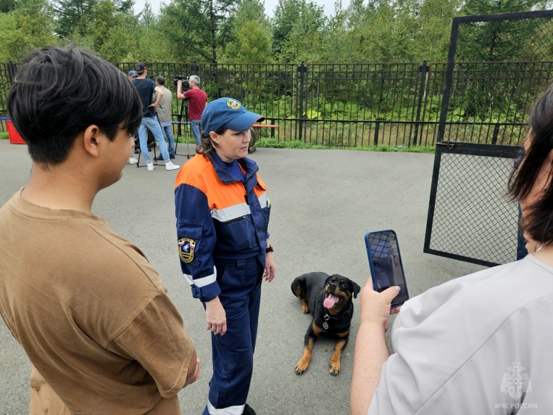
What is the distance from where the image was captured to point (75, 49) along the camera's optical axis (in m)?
0.96

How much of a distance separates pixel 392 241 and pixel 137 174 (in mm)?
7427

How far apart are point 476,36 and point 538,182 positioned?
5.26m

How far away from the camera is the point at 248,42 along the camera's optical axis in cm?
2085

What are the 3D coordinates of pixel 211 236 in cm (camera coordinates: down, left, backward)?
(15, 34, -191)

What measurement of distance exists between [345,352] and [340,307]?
0.41 m

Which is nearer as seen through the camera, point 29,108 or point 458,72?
point 29,108

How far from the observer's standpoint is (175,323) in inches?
40.3

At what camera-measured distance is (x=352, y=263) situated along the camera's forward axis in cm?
436

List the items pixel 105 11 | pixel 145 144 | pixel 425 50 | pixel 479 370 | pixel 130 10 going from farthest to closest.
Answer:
pixel 130 10
pixel 105 11
pixel 425 50
pixel 145 144
pixel 479 370

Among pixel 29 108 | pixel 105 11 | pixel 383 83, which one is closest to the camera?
pixel 29 108

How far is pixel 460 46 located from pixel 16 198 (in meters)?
9.20

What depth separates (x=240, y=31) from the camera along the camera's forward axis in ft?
70.2

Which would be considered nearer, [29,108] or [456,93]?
[29,108]

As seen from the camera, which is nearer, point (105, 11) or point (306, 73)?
point (306, 73)

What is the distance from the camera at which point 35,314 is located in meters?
0.89

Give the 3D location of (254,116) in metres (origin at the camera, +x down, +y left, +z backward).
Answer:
(-0.54, 0.13, -2.16)

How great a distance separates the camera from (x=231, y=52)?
23542 millimetres

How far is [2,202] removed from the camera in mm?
6225

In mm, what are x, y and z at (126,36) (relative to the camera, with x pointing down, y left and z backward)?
(-12089, 10624, -25877)

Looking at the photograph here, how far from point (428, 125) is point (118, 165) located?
36.9ft

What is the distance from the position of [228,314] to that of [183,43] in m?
26.7

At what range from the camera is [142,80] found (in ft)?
26.3
